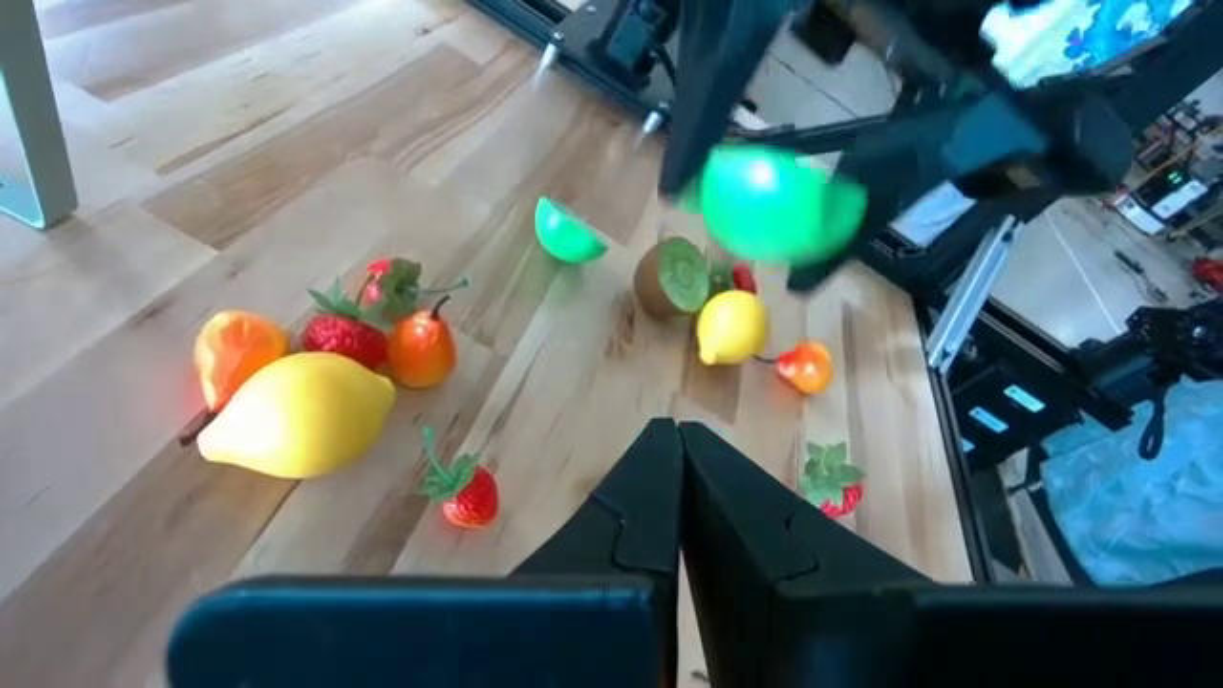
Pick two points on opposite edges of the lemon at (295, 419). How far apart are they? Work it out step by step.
Physical size ≈ 4.3 cm
Opposite edges: (282, 476), (312, 351)
Apparent size = sqrt((312 - 282)^2 + (476 - 351)^2) = 129 px
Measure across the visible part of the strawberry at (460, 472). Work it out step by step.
Physical size ≈ 2.3 cm
Opposite edges: (432, 498), (477, 457)
Apparent size = sqrt((477 - 432)^2 + (498 - 457)^2) = 61 px
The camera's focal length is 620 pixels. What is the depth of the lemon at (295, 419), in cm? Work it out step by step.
Distance from the camera = focal length * physical size / apparent size = 620 * 4.3 / 129 = 20.7 cm
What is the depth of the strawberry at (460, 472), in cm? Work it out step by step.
Distance from the camera = focal length * physical size / apparent size = 620 * 2.3 / 61 = 23.4 cm
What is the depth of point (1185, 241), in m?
2.972
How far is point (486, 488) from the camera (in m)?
0.241
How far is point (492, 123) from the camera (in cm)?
43.8
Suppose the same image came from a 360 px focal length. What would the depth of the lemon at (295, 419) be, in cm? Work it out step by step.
Distance from the camera = focal length * physical size / apparent size = 360 * 4.3 / 129 = 12.0 cm
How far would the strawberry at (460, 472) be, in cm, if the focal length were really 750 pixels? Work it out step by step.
Distance from the camera = focal length * physical size / apparent size = 750 * 2.3 / 61 = 28.3 cm
